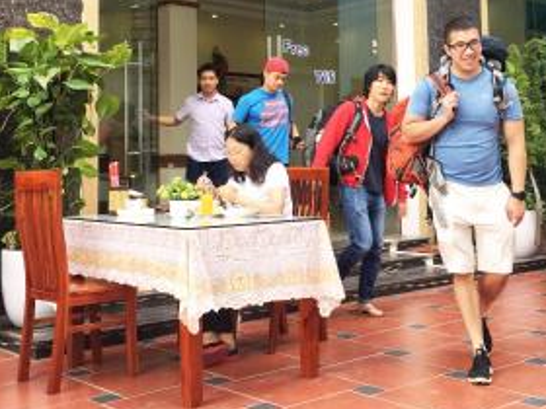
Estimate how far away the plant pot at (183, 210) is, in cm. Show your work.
Opposite edges: (168, 210), (198, 210)
Actual size ≈ 14.1 cm
Apparent size = 198 - 168 = 30 px
Focal length ≈ 860 px
Distance from the camera = focal length * actual size / apparent size = 860 * 14.1 / 30 = 404.2 cm
